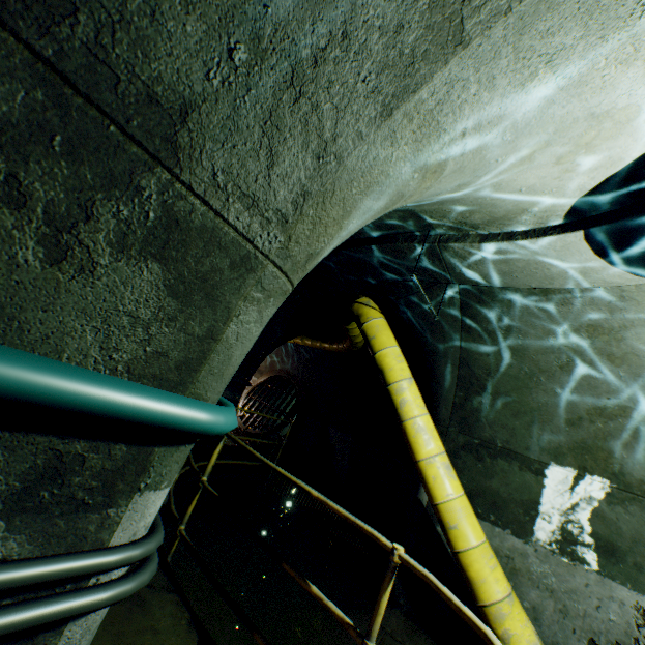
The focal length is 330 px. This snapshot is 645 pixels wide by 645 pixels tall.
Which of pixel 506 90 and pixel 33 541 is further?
pixel 506 90

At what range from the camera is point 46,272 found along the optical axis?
0.78 meters

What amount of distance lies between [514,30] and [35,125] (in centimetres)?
148

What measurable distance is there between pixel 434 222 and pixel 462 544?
3415mm

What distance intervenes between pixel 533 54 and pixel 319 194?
37.5 inches

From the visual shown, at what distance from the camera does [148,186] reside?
879mm

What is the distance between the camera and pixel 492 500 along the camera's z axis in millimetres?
4410

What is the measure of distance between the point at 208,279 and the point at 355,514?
1007 cm

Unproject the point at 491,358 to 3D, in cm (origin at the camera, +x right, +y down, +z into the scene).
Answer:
(229, 49, 450)

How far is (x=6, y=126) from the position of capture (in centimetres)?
67

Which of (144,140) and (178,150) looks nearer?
(144,140)

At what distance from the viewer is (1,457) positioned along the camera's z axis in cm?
80

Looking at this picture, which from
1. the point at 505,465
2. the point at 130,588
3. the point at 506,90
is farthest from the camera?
the point at 505,465

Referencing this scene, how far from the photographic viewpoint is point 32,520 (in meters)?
0.88

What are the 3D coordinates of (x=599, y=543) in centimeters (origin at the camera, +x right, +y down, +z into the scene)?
(303, 241, 361)

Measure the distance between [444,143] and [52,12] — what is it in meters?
1.31

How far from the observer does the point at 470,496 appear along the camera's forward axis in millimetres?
4561

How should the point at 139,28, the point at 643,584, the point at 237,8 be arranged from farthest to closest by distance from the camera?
the point at 643,584 → the point at 237,8 → the point at 139,28

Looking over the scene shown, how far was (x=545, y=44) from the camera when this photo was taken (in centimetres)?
122

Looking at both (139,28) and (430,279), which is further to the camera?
(430,279)

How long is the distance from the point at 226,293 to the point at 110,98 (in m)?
0.59

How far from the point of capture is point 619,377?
3.54 metres

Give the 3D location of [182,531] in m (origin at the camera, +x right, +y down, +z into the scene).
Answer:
(-1.31, 1.96, 3.10)
